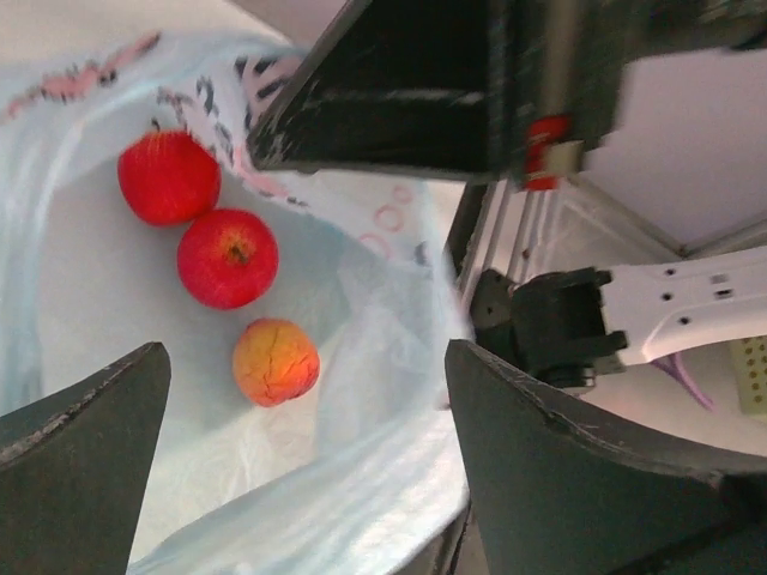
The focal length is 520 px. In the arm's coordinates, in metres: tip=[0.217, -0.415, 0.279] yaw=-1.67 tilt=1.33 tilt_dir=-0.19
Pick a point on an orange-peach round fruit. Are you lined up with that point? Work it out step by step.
Orange-peach round fruit: pixel (275, 352)
Where the gripper would land if lowered vertically: (189, 462)
Offset right in the picture ≈ 0.046 m
Offset up in the picture ≈ 0.071 m
Picture right, in the arm's axes = (cos(yaw), sin(yaw)) = (cos(-1.67), sin(-1.67)) = (-0.099, -0.995)
Picture up, in the arm's axes = (-sin(yaw), cos(yaw)) = (0.995, -0.099)
Move = offset right · picture right + offset up · picture up = 0.046 · (-0.099, -0.995) + 0.071 · (0.995, -0.099) = (0.066, -0.053) m
Goal = tip + move = (0.217, -0.415) + (0.066, -0.053) = (0.283, -0.468) m
Length of the move = √(0.066² + (-0.053)²) = 0.085 m
Lined up (within 0.02 m)? 0.085 ≥ 0.02, so no
